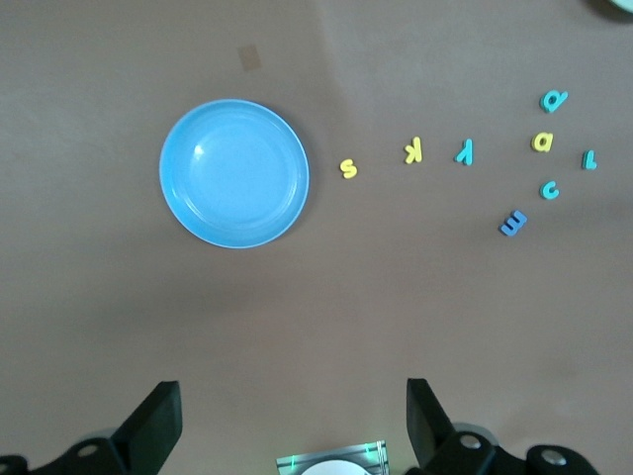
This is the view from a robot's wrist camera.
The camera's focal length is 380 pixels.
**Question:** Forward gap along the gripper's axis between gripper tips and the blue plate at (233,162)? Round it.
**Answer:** ~0.37 metres.

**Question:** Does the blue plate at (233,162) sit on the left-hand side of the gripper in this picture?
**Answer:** Yep.

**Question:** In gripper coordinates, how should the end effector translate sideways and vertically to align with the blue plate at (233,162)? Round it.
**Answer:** Left: 0.11 metres, then up: 0.14 metres.

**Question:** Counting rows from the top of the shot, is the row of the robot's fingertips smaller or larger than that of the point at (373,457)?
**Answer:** Smaller.

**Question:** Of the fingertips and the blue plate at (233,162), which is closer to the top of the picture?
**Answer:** The blue plate at (233,162).

